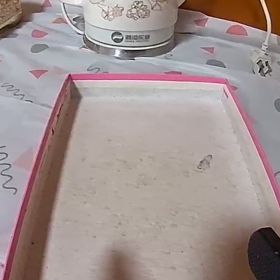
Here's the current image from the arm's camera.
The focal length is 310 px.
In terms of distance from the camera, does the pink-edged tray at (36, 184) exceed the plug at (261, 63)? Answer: No.
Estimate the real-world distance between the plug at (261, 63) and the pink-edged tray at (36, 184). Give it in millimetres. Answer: Around 363 millimetres.
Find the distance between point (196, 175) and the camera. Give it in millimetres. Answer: Depth: 263 millimetres.
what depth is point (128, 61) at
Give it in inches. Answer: The depth is 16.8 inches.
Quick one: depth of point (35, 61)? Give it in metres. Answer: That's 0.414 metres.
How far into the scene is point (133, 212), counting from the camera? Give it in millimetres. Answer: About 230 millimetres from the camera.
